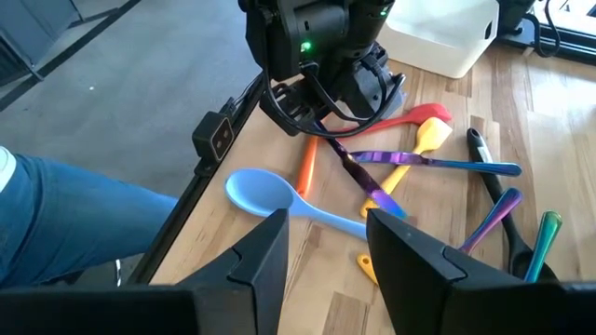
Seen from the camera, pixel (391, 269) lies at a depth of 83 millimetres.
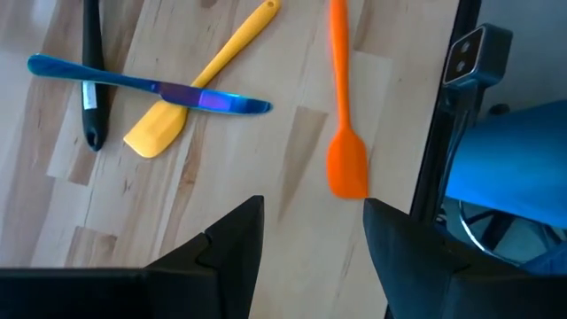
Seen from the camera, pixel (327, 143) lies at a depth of 287 millimetres.
